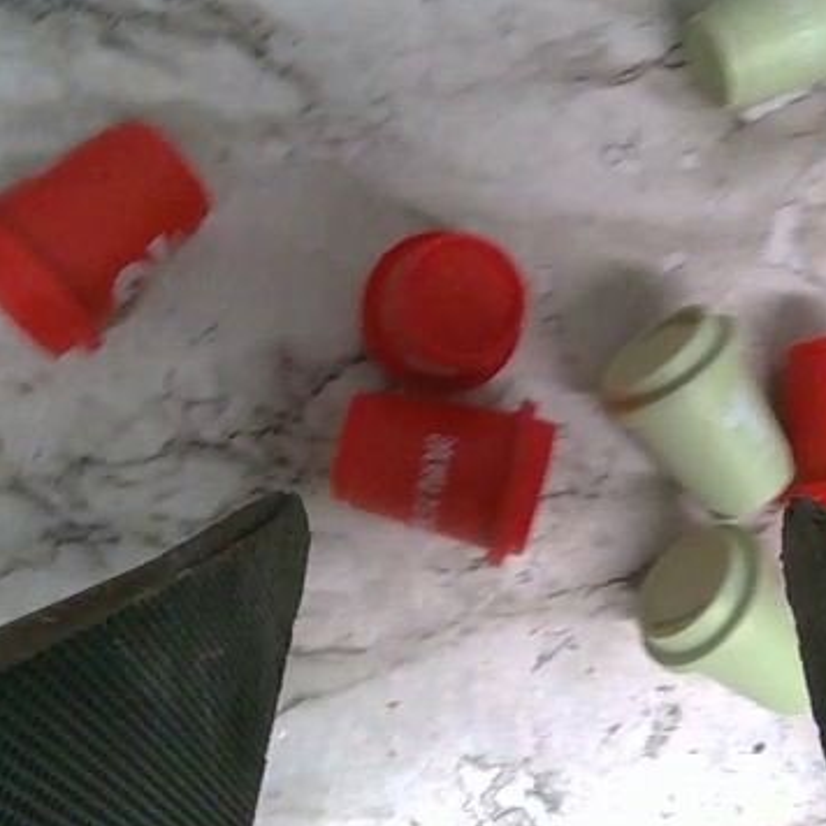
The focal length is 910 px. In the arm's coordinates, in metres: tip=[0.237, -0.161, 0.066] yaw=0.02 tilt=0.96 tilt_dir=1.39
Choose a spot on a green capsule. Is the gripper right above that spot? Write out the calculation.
Green capsule: pixel (718, 616)
Going straight down, the gripper lands at: (475, 504)
Gap right in the picture ≈ 0.052 m
Gap up in the picture ≈ -0.024 m
Picture right, in the arm's axes = (cos(yaw), sin(yaw)) = (cos(0.02), sin(0.02)) = (1.000, 0.020)
Picture up, in the arm's axes = (-sin(yaw), cos(yaw)) = (-0.020, 1.000)
Move = gap right × picture right + gap up × picture up = 0.052 × (1.000, 0.020) + (-0.024) × (-0.020, 1.000) = (0.052, -0.023) m
New position = tip + move = (0.237, -0.161) + (0.052, -0.023) = (0.289, -0.184) m
Length of the move = √(0.052² + (-0.023)²) = 0.057 m
Lined up (within 0.02 m)? 0.057 ≥ 0.02, so no
